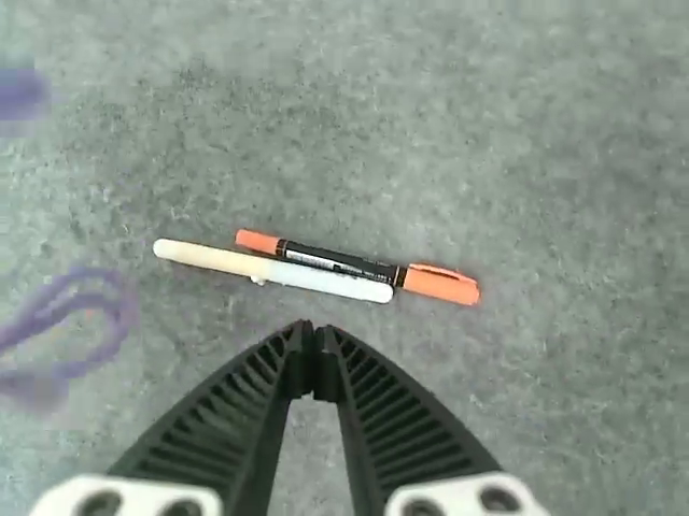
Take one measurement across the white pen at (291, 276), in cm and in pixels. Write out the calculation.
Actual size ≈ 14.4 cm
Edge pixels: (152, 248), (391, 296)
Apparent size = √((391 − 152)² + (296 − 248)²) = 244 px
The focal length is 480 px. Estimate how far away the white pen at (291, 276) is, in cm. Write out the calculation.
Distance = focal length × actual size ÷ apparent size = 480 × 14.4 ÷ 244 = 28.3 cm
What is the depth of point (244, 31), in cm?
29.8
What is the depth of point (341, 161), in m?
0.282
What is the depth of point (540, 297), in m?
0.267
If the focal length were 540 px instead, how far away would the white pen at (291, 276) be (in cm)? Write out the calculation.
Distance = focal length × actual size ÷ apparent size = 540 × 14.4 ÷ 244 = 31.9 cm
